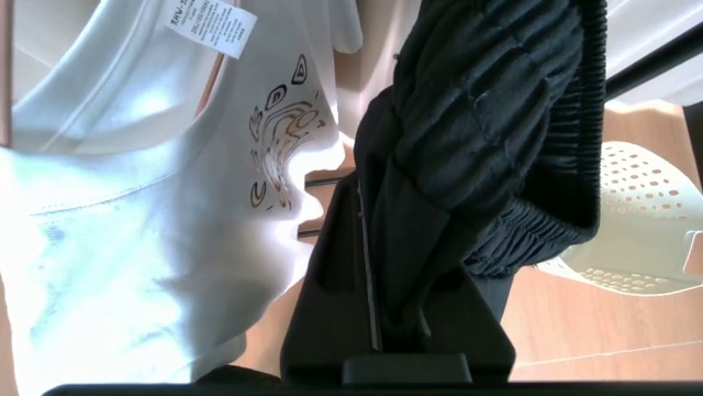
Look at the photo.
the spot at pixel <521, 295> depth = 1.141 m.
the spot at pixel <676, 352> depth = 1.103 m.
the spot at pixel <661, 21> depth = 0.658 m.
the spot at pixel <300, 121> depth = 0.479 m.
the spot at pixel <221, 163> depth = 0.269 m.
